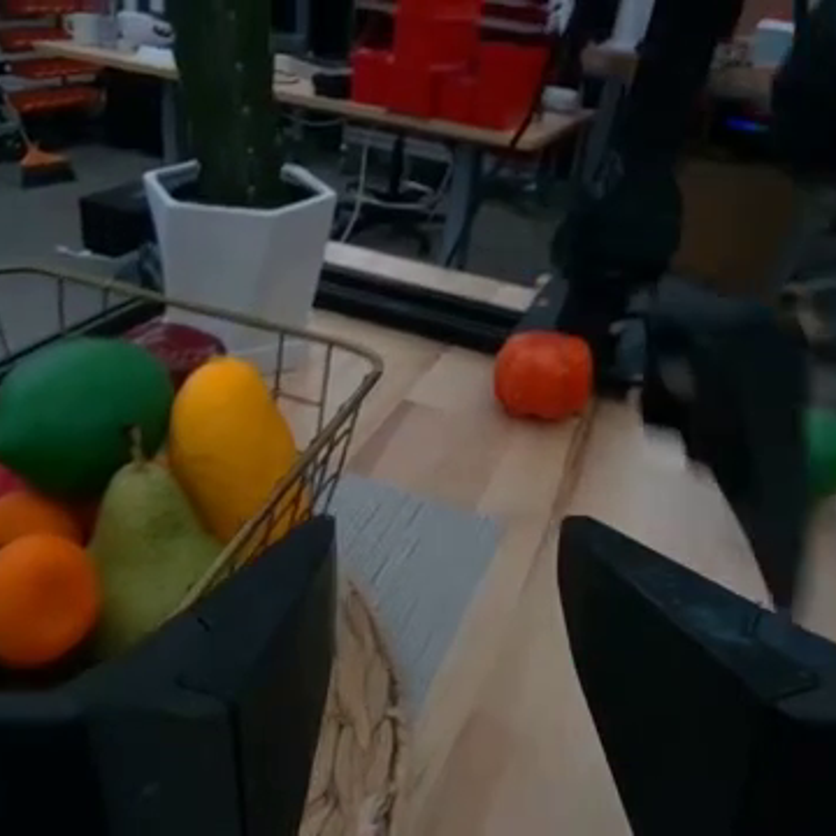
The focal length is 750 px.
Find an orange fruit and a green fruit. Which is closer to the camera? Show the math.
Orange fruit: at (35, 584), depth ≈ 25.8 cm
Green fruit: at (87, 393), depth ≈ 31.8 cm
Compare the depths: 25.8 < 31.8
Answer: orange fruit
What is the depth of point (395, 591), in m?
0.417
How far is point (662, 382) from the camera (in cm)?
24.4
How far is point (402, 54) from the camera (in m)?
2.095
